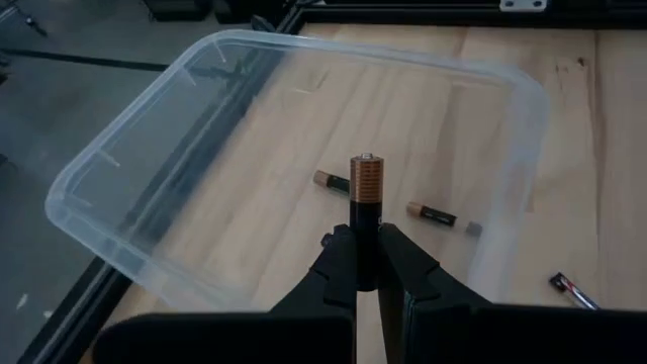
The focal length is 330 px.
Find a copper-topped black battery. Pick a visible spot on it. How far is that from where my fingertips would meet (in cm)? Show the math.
Where the fingertips would meet: pixel (356, 242), depth ~ 11.0 cm
Copper-topped black battery: pixel (367, 165), depth ~ 10.0 cm
Forward = object depth - fingertip depth = 10.0 - 11.0 = -1.0 cm
Right of the fingertips ~ 0.3 cm
Down from the fingertips ~ -2.5 cm
Total distance = sqrt(forward**2 + right**2 + down**2) = sqrt((-1.0)**2 + 0.3**2 + (-2.5)**2) = 2.7 cm
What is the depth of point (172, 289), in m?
0.147
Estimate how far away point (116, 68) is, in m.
2.274
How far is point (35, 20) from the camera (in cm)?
293.4
